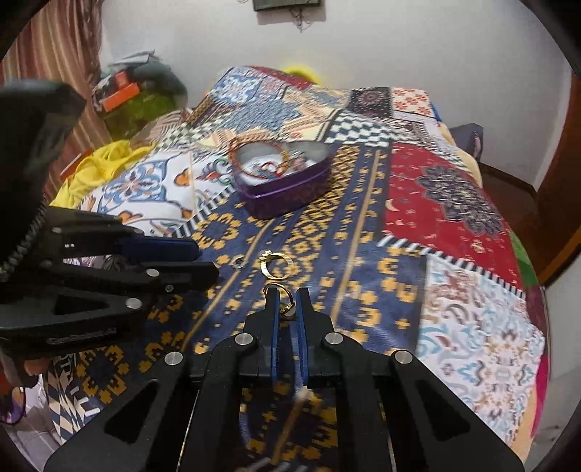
<question>What depth would a depth sensor at the camera report for the point at x=204, y=73? Roughly is fine. Tell me briefly.</question>
<answer>48 in or so.</answer>
<question>camera distance: the point at x=135, y=205 less than the point at x=253, y=57? Write 1 for yes and 0 for no.</question>
<answer>1</answer>
<question>how far away is the point at x=152, y=351 from the camera in this shot
Roughly is fine. Tell me briefly.</question>
<answer>4 in, roughly.</answer>
<question>What's the depth to the point at x=157, y=201? Roughly is fine. Tell me briefly.</question>
<answer>The depth is 7 in.</answer>
<question>What is the distance between the point at x=454, y=218 and the point at x=152, y=351, measured point to point? Roughly is fine. Tell me briefly.</question>
<answer>Roughly 10 in.</answer>
<question>The point at x=454, y=218 is how far from the camera? Roughly is fine. Tell me briefly.</question>
<answer>That's 6 in.</answer>
